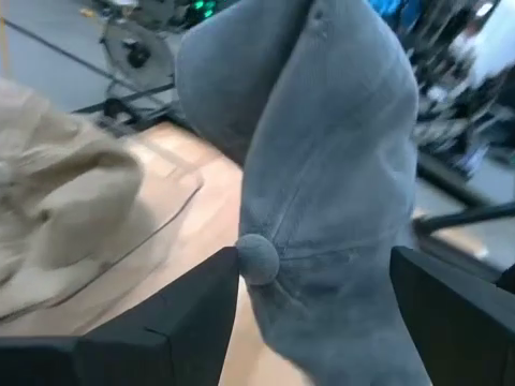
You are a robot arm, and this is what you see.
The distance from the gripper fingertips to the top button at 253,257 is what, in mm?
18mm.
